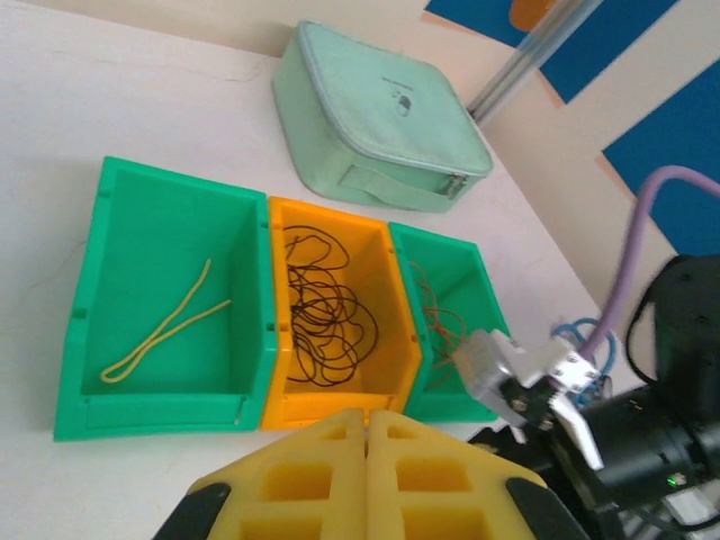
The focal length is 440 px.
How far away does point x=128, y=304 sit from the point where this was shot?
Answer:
roughly 33.6 cm
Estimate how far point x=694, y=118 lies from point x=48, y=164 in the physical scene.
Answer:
roughly 83.2 cm
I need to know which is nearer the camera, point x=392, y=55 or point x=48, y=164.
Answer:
point x=48, y=164
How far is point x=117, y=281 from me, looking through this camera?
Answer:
roughly 34.0 cm
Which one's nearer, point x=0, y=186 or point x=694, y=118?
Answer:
point x=0, y=186
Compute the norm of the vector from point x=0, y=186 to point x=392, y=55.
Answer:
roughly 47.8 cm
